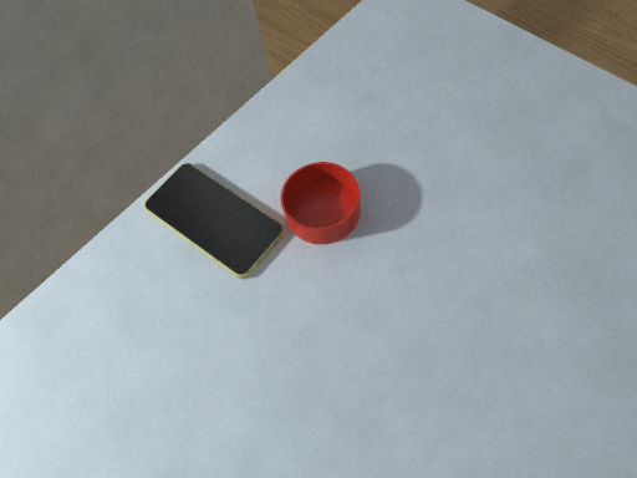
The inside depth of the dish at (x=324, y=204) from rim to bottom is 29 mm.
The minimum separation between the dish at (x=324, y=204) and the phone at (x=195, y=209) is 5 mm.
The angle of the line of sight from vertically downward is 28 deg.
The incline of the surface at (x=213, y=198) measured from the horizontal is 0 deg.
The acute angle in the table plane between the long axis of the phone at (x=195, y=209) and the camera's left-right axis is 38 deg.
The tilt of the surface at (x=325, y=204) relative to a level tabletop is 0 deg.
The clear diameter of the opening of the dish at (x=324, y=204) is 71 mm.
